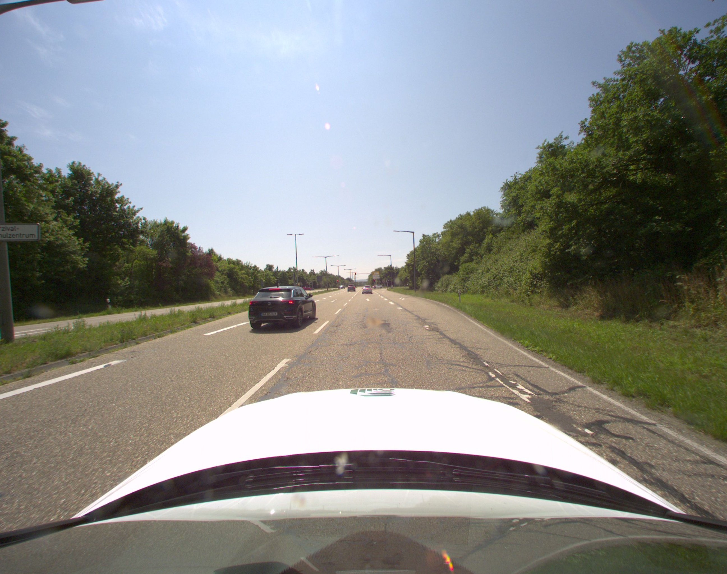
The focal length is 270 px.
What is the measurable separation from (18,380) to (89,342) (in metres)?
2.35

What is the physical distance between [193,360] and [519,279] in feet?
65.6

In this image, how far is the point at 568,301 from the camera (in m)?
13.5

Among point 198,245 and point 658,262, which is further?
point 198,245

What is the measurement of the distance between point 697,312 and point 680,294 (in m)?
0.86

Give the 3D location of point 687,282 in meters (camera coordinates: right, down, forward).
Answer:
(9.48, -0.08, 8.10)

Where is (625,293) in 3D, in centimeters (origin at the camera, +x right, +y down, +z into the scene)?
(954, 28, 1010)

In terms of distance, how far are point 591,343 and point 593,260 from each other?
10.4 meters

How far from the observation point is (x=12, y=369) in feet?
16.1

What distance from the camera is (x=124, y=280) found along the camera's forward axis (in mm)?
26325

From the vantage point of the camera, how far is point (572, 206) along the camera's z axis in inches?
430

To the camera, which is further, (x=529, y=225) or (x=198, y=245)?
(x=198, y=245)

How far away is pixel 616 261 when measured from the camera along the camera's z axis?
12614mm

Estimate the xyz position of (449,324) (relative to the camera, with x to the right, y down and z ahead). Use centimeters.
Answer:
(289, 140, 975)

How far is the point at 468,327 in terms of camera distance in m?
9.19

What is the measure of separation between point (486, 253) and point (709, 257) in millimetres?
25113

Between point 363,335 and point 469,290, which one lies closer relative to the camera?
point 363,335

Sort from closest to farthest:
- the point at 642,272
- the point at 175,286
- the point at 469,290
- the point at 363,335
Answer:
the point at 363,335, the point at 642,272, the point at 469,290, the point at 175,286

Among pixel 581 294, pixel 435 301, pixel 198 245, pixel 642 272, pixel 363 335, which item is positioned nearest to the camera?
pixel 363 335

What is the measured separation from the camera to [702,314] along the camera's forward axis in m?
7.26

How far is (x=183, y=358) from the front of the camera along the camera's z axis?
579cm

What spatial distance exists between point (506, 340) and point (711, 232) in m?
8.49

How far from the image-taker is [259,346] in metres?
6.80
